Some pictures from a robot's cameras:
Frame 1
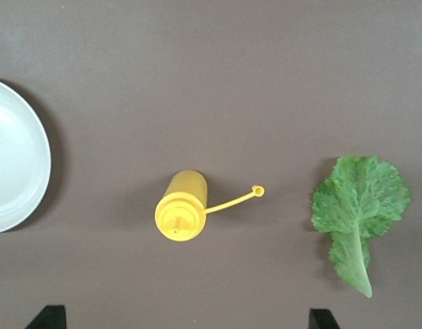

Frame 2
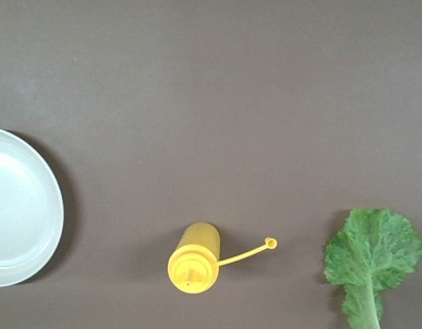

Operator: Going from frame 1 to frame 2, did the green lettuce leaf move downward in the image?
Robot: yes
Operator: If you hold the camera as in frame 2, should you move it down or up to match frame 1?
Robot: down
